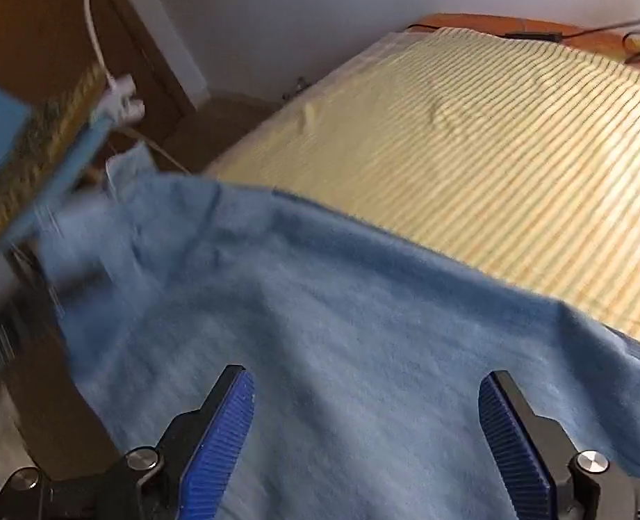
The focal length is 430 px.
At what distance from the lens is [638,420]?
0.147 meters

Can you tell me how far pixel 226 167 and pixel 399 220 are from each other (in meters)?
0.223

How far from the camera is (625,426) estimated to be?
0.493 feet

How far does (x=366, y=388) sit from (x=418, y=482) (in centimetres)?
5.5

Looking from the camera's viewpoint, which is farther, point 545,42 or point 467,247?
point 545,42

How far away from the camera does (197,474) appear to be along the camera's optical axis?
0.249ft

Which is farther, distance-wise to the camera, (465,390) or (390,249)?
(390,249)

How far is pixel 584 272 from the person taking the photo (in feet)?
0.697

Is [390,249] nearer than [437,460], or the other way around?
[437,460]

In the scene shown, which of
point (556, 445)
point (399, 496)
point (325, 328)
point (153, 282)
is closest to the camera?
point (556, 445)

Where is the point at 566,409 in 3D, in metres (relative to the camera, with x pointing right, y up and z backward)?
(0.114, -0.069, -0.168)

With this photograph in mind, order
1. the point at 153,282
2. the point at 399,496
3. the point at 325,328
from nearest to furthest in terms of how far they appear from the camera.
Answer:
the point at 399,496 → the point at 325,328 → the point at 153,282

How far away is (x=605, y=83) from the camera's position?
0.305 metres

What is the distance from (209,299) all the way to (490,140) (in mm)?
241

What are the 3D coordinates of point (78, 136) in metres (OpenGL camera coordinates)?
(-0.431, 0.219, -0.657)

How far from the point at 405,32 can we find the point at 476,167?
335 millimetres

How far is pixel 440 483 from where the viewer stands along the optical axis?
168mm

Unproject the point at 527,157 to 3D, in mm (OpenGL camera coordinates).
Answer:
(150, 77, -284)

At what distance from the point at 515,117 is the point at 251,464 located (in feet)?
1.043

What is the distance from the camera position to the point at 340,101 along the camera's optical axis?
1.432 feet

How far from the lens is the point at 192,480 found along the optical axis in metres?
0.073

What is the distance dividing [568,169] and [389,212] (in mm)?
134

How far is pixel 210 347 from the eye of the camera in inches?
10.13
